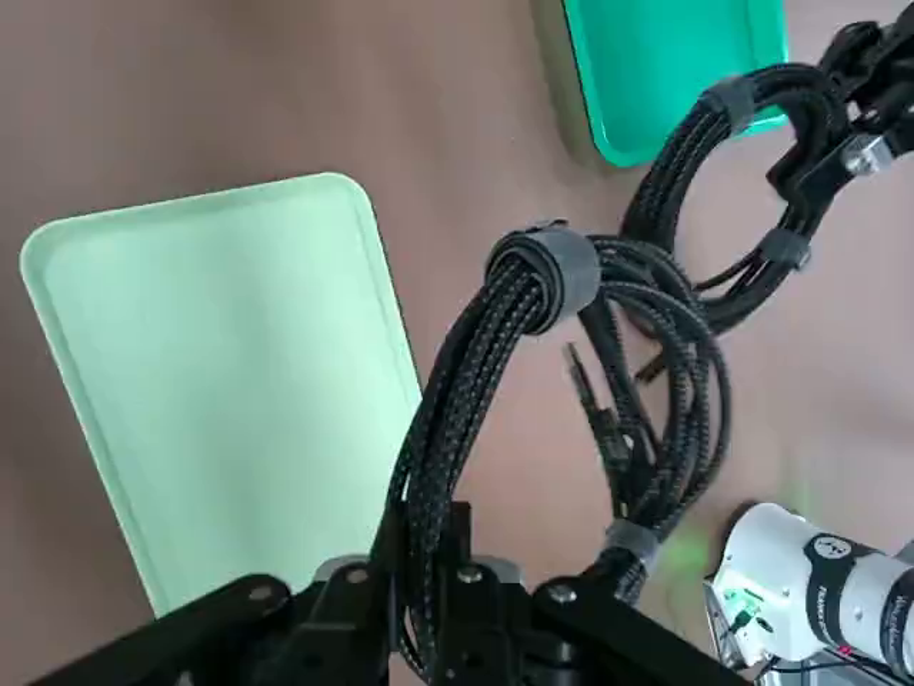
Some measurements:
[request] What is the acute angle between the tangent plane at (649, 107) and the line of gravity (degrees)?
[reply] Roughly 88 deg
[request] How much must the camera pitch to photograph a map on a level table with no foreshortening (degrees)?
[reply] Roughly 22 deg
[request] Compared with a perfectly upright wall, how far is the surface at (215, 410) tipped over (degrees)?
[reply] Roughly 87 deg
